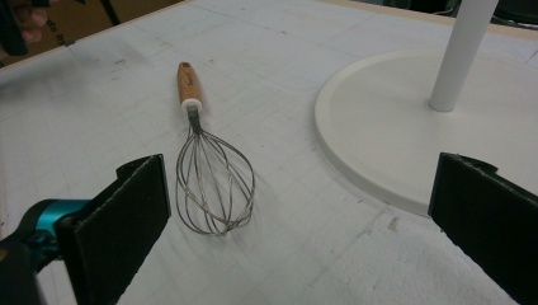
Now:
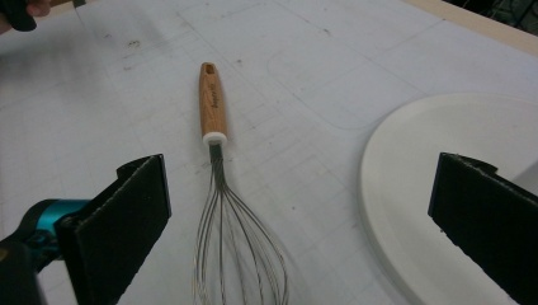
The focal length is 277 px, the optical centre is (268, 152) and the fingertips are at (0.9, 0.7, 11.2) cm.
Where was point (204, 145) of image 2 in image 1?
[182, 111]
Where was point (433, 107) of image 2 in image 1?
[370, 64]
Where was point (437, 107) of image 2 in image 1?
[373, 63]
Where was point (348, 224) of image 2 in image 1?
[308, 149]
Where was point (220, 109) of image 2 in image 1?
[195, 87]
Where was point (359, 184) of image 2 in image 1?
[315, 122]
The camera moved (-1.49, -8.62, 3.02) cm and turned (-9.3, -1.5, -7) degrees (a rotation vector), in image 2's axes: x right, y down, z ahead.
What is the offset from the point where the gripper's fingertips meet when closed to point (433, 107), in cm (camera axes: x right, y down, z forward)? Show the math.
In image 1: (370, 64)
Lens distortion: small
Without the rotation = (370, 64) rotated by (9.3, 1.5, 7) degrees = (399, 25)
Parallax in y = 25 - 107 = -82 px
Pixels from centre = 25 - 152 = -127 px
Depth = (focal length · move down - pixels from centre · move ahead) / parallax = (277 · (-8.62) - (-127) · 3.02) / (-82) = (-2387.74 - (-383.54)) / (-82) = -2004.2 / (-82) = 24.4 cm
Right of the camera = (x - centre x) · depth / focal length = (433 - 268) · 24.4 / 277 = 14.5 cm
Down from the camera = (y - centre y) · depth / focal length = (107 - 152) · 24.4 / 277 = -4.0 cm
Offset = (right, down, depth) - fingertips = (14.5, -4.0, 24.4) - (0.9, 0.7, 11.2) = (13.6, -4.7, 13.2) cm
Would closing now pinch that exact spot? no
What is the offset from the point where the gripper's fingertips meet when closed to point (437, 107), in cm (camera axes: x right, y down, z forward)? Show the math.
In image 1: (373, 63)
Lens distortion: small
Without the rotation = (373, 63) rotated by (9.3, 1.5, 7) degrees = (402, 24)
Parallax in y = 24 - 107 = -83 px
Pixels from centre = 24 - 152 = -128 px
Depth = (focal length · move down - pixels from centre · move ahead) / parallax = (277 · (-8.62) - (-128) · 3.02) / (-83) = (-2387.74 - (-386.56)) / (-83) = -2001.18 / (-83) = 24.1 cm
Right of the camera = (x - centre x) · depth / focal length = (437 - 268) · 24.1 / 277 = 14.7 cm
Down from the camera = (y - centre y) · depth / focal length = (107 - 152) · 24.1 / 277 = -3.9 cm
Offset = (right, down, depth) - fingertips = (14.7, -3.9, 24.1) - (0.9, 0.7, 11.2) = (13.8, -4.6, 12.9) cm
Would closing now pinch that exact spot? no
